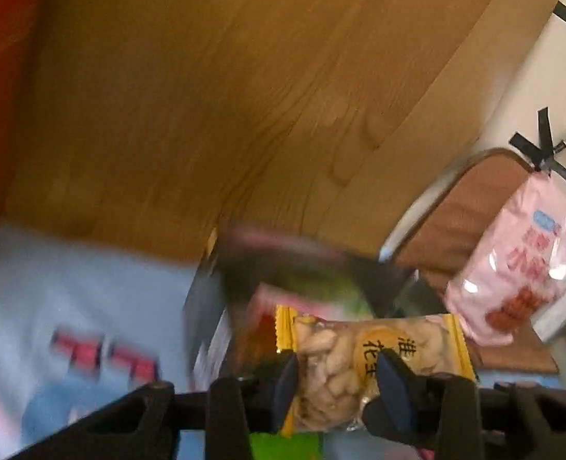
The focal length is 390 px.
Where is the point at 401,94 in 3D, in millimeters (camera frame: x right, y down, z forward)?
(102, -125, 321)

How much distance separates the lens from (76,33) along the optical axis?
0.235 m

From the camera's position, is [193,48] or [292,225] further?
[292,225]

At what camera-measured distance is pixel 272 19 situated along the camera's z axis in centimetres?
26.5

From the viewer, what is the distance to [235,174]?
35.3 cm

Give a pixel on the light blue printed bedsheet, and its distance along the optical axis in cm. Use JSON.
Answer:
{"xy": [25, 302], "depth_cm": 22.5}

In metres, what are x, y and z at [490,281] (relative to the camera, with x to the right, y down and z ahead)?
(0.244, 0.058, 0.406)

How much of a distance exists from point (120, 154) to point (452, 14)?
1.009 ft

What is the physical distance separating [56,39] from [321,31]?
0.209m

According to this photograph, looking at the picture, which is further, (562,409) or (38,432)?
(38,432)

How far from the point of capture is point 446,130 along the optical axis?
0.352m

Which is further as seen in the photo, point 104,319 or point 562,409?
point 104,319

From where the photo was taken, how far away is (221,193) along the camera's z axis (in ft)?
1.192

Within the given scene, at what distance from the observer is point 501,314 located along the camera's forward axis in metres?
0.423

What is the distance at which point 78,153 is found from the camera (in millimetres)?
294

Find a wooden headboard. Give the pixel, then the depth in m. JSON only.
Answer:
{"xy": [232, 69], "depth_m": 0.287}

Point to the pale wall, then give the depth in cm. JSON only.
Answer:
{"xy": [532, 85], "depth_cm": 35.5}

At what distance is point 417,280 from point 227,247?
0.192 m

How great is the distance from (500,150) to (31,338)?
49.1 cm

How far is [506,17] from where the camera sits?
0.912ft
